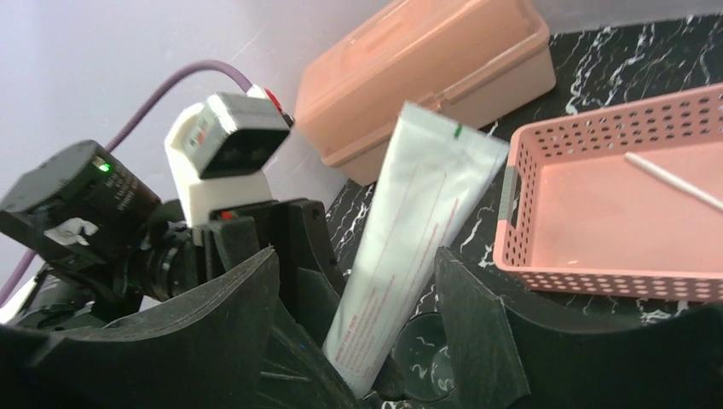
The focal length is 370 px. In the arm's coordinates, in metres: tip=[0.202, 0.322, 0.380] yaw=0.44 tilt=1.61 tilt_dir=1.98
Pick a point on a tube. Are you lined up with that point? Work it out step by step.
Tube: at (410, 247)
Going straight down, the gripper lands at: (376, 276)
Gap right in the picture ~ 0.018 m
Gap up in the picture ~ 0.007 m
Picture right, in the arm's axes = (cos(yaw), sin(yaw)) = (cos(0.44), sin(0.44)) = (0.905, 0.426)
Picture up, in the arm's axes = (-sin(yaw), cos(yaw)) = (-0.426, 0.905)
Move = gap right * picture right + gap up * picture up = 0.018 * (0.905, 0.426) + 0.007 * (-0.426, 0.905) = (0.013, 0.014) m
Target = tip + move = (0.202, 0.322) + (0.013, 0.014) = (0.215, 0.336) m
Distance to move = sqrt(0.013**2 + 0.014**2) = 0.019 m
Lined up (within 0.02 m)? 0.019 < 0.02, so yes
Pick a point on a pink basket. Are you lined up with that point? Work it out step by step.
Pink basket: at (614, 205)
Going straight down, the gripper lands at: (376, 276)
Gap right in the picture ~ 0.129 m
Gap up in the picture ~ 0.212 m
Picture right, in the arm's axes = (cos(yaw), sin(yaw)) = (cos(0.44), sin(0.44)) = (0.905, 0.426)
Picture up, in the arm's axes = (-sin(yaw), cos(yaw)) = (-0.426, 0.905)
Move = gap right * picture right + gap up * picture up = 0.129 * (0.905, 0.426) + 0.212 * (-0.426, 0.905) = (0.026, 0.247) m
Target = tip + move = (0.202, 0.322) + (0.026, 0.247) = (0.228, 0.569) m
Distance to move = sqrt(0.026**2 + 0.247**2) = 0.248 m
Lined up (within 0.02 m)? 0.248 >= 0.02, so no
